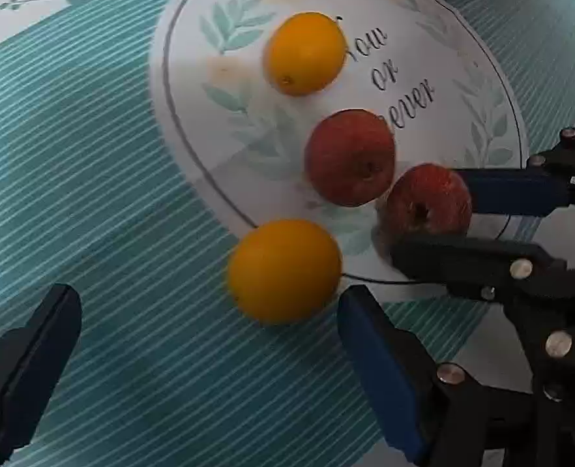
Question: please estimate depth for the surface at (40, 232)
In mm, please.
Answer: 122 mm.

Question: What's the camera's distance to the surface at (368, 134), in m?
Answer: 0.130 m.

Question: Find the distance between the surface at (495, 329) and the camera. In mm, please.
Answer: 161 mm.

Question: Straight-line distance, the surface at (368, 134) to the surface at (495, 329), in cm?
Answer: 10.7 cm.

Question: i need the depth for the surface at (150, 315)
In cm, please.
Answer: 12.6 cm.

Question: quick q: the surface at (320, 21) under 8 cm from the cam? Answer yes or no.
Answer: No.

